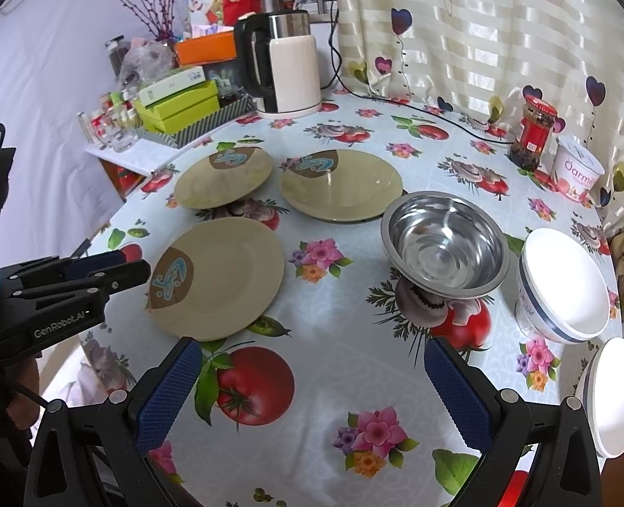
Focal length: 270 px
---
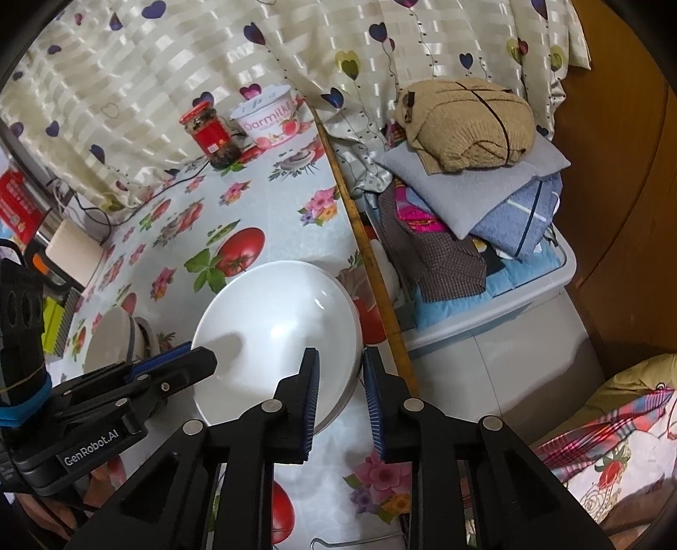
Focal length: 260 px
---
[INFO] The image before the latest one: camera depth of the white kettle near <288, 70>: 42.6 cm
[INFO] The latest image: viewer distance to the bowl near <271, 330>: 17.8 cm
